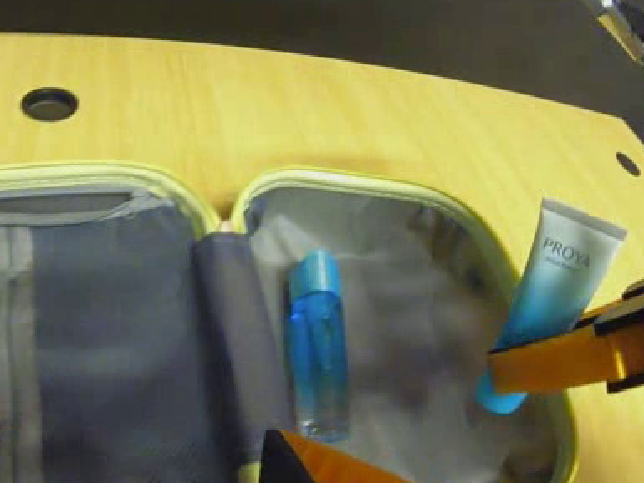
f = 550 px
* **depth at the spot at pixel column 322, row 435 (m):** 0.331
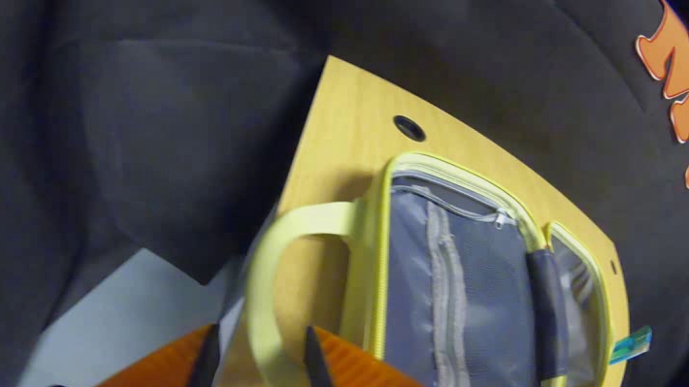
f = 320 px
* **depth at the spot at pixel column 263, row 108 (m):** 0.520
